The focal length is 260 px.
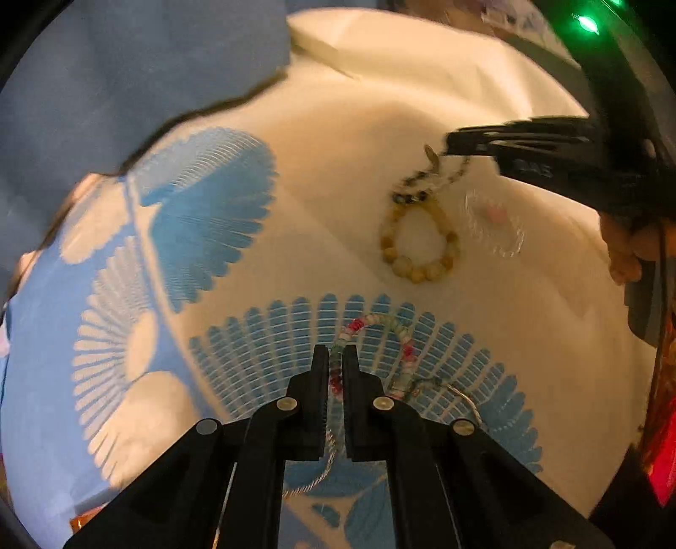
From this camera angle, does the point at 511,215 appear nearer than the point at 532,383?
No

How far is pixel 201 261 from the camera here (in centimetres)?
17.9

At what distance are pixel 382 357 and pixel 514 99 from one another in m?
0.352

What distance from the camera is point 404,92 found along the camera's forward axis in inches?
10.63

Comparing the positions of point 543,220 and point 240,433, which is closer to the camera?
point 240,433

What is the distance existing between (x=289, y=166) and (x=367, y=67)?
222mm

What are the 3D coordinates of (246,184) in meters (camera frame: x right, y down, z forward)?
(-0.081, -0.091, 0.209)

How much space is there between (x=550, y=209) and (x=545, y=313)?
12.1 cm

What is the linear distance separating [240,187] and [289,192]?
49 millimetres

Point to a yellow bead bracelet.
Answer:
(416, 249)

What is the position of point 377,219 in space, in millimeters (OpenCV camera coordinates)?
(30, -49, 184)

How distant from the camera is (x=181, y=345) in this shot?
0.153m

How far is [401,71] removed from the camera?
252 mm

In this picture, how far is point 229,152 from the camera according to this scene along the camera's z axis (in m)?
0.233

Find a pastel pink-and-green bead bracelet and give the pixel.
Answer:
(397, 333)

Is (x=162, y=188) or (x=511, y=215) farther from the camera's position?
(x=162, y=188)

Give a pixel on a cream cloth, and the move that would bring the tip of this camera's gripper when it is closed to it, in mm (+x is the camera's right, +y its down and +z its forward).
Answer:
(347,139), offset (10, -179, 96)

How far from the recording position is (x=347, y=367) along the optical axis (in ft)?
0.335

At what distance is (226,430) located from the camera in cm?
7.0

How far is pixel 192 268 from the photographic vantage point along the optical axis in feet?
0.581

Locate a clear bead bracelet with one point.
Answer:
(494, 223)
